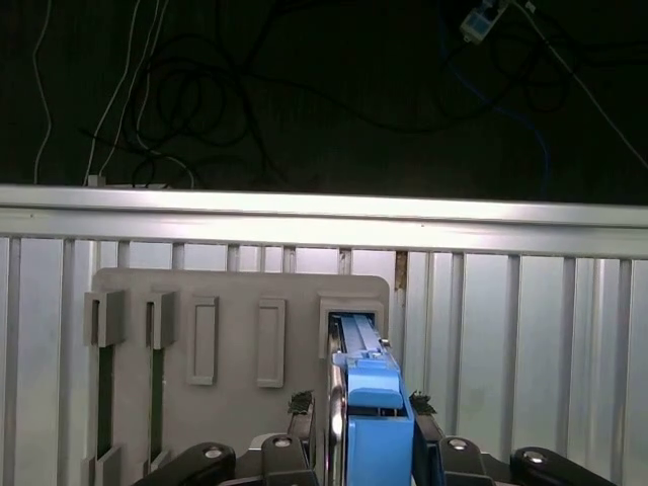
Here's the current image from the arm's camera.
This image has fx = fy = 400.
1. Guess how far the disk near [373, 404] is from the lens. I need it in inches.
5.0 inches
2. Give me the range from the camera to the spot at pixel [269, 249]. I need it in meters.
0.286 meters
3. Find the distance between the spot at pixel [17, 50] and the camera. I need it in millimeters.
1158 millimeters
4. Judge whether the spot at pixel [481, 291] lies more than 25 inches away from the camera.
no
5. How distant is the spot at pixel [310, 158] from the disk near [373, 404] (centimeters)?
104.4 centimeters
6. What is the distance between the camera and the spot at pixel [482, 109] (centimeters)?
111.2 centimeters
